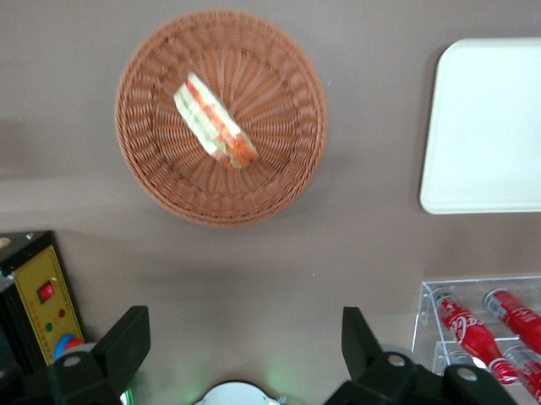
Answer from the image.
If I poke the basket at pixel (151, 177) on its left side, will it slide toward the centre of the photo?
Yes

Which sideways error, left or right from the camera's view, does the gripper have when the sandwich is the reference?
Right

